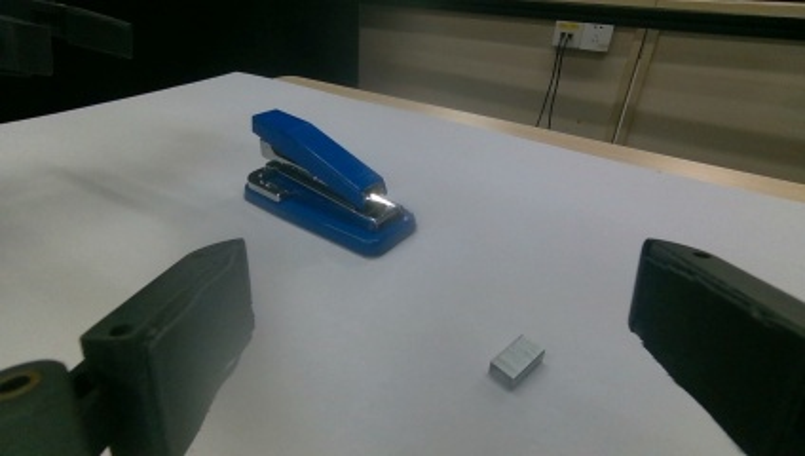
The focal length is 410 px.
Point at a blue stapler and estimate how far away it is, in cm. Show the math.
Position in the image: (314, 185)
Edges: (305, 229), (344, 151)
Apparent span = √((344 - 305)² + (229 - 151)²) = 87 px
Physical span ≈ 5.8 cm
Depth = focal length × physical span / apparent span = 410 × 5.8 / 87 = 27.3 cm
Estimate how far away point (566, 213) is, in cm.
30.0
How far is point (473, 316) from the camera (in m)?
0.212
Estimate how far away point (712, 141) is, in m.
1.266
